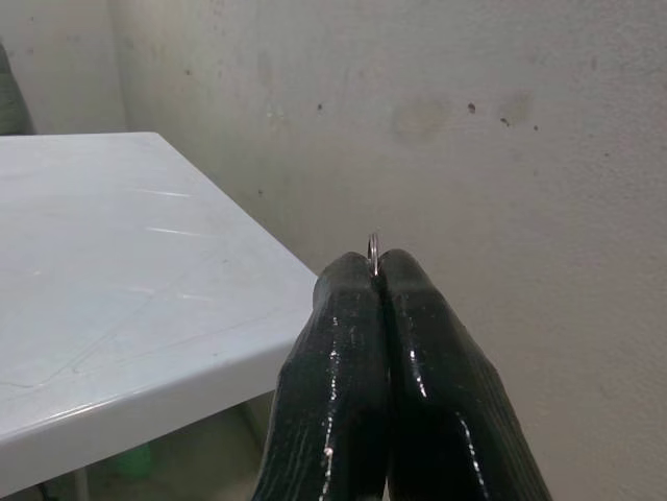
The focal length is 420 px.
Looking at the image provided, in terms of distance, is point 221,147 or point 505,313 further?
point 221,147

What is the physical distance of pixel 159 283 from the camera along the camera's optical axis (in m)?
0.375

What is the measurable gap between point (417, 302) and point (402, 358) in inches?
0.48

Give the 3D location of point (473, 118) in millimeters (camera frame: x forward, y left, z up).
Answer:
(358, -119, 106)

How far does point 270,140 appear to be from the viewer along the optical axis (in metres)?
0.719

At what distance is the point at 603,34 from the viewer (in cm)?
26.5

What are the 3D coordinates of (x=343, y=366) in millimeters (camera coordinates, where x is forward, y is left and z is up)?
(60, -1, -17)

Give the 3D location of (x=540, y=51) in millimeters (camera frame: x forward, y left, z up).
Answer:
(300, -147, 136)

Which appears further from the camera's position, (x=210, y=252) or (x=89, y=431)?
(x=210, y=252)

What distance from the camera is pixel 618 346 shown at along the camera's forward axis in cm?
29.2

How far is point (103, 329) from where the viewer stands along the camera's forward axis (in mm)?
315

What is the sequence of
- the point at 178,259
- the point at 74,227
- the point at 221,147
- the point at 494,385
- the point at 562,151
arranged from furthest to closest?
the point at 221,147, the point at 74,227, the point at 178,259, the point at 562,151, the point at 494,385

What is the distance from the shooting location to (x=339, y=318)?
6.8 cm

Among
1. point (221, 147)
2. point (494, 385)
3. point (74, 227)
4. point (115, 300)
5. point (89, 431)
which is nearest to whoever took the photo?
point (494, 385)

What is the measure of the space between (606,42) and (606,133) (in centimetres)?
5.5

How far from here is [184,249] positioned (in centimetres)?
43.0

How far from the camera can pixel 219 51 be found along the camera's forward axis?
822mm

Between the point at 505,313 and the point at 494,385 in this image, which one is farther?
the point at 505,313

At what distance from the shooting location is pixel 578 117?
286 mm

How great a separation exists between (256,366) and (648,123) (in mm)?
298

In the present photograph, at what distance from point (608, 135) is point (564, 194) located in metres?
0.048

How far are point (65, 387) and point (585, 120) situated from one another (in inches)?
14.86
